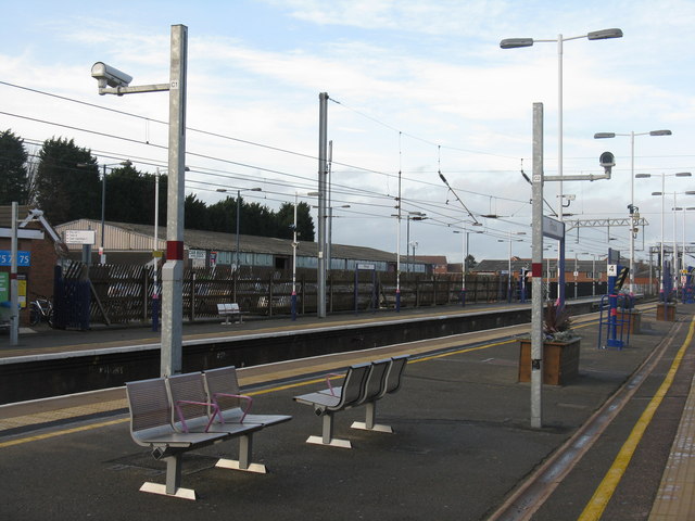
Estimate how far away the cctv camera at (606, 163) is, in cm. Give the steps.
Edges: (607, 151), (607, 173)
Physical size: about 31.2 cm
Size in the image = 173 - 151 = 22 px
Focal length: about 740 px
Depth = focal length * physical size / size in the image = 740 * 31.2 / 22 = 1049.5 cm
